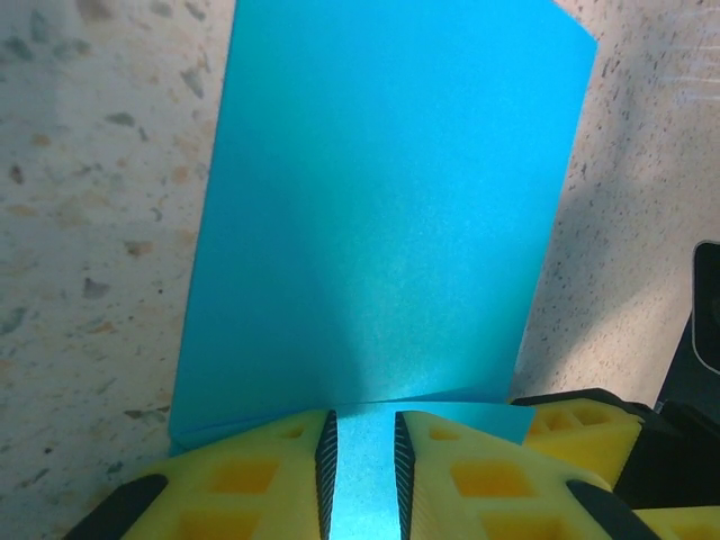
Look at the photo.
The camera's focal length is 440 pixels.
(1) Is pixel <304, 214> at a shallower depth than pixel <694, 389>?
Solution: yes
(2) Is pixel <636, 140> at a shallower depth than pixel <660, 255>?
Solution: yes
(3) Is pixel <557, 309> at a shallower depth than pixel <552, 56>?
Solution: no
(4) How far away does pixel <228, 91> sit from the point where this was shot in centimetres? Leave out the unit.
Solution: 6.1
